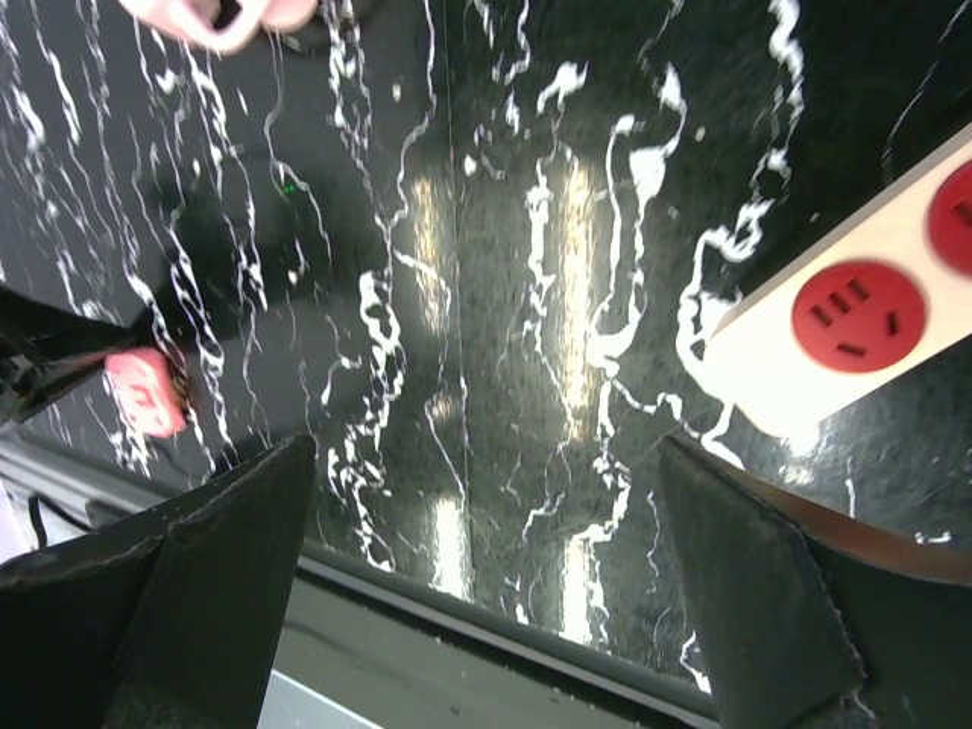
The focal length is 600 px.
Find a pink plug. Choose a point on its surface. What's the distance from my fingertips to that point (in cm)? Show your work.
Where the fingertips would meet: at (484, 448), depth ≈ 14.9 cm
Pink plug: at (146, 395), depth ≈ 45.2 cm
Forward = object depth - fingertip depth = 45.2 - 14.9 = 30.3 cm
Right of the fingertips ≈ -26.3 cm
Down from the fingertips ≈ 0.0 cm
Total distance = √(forward² + right² + down²) = √(30.3² + (-26.3)² + 0.0²) = 40.1 cm
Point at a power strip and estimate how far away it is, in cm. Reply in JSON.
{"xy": [875, 299], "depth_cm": 18.0}
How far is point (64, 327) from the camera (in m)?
0.408
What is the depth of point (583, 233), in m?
0.250
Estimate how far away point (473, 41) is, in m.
0.244
